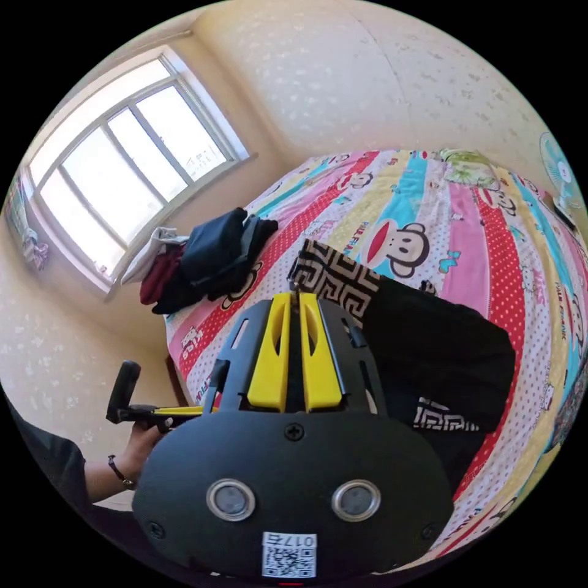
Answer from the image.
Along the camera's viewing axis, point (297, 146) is one hundred nine centimetres out.
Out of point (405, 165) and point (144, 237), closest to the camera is point (405, 165).
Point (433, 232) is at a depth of thirty-two centimetres.
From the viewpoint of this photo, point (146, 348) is one hundred twenty-seven centimetres away.
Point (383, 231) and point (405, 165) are fifty-eight centimetres apart.
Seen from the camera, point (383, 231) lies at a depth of thirty-eight centimetres.
